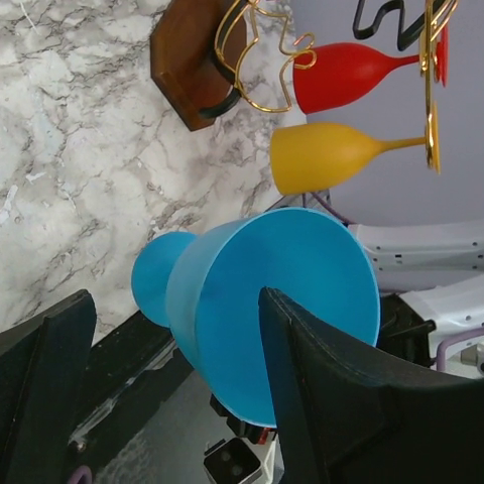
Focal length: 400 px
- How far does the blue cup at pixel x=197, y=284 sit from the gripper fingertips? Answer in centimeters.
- 0.9 cm
